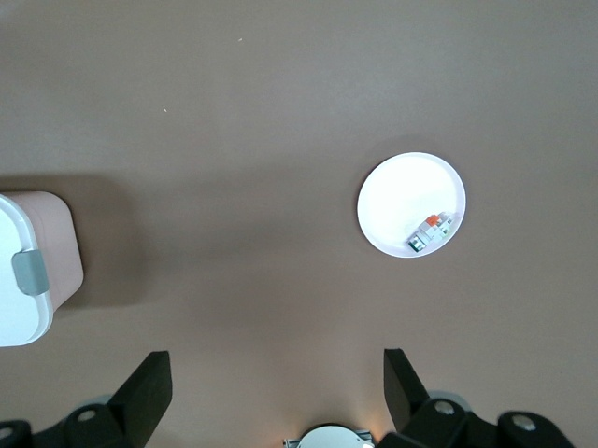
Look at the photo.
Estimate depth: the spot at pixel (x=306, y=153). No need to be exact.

609 mm

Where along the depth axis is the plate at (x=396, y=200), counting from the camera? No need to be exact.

625 mm

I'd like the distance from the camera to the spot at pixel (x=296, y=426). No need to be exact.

757 mm

